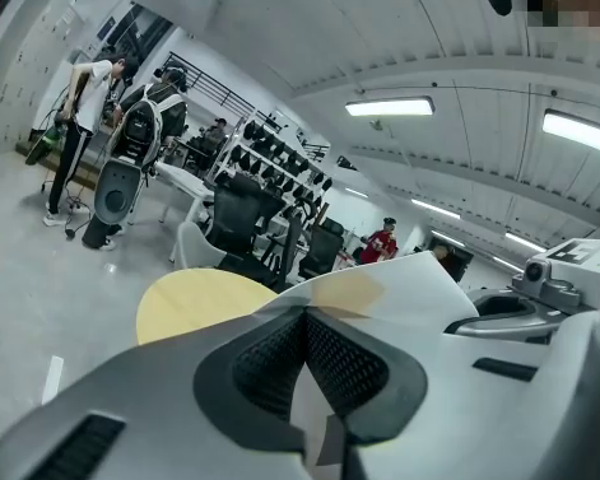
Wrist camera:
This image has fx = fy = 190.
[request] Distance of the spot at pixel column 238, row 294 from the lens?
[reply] 0.73 m.
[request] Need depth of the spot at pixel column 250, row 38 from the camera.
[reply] 1.87 m.
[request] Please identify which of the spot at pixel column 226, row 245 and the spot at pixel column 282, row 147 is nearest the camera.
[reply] The spot at pixel column 226, row 245.
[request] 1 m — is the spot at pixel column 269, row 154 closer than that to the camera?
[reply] No.
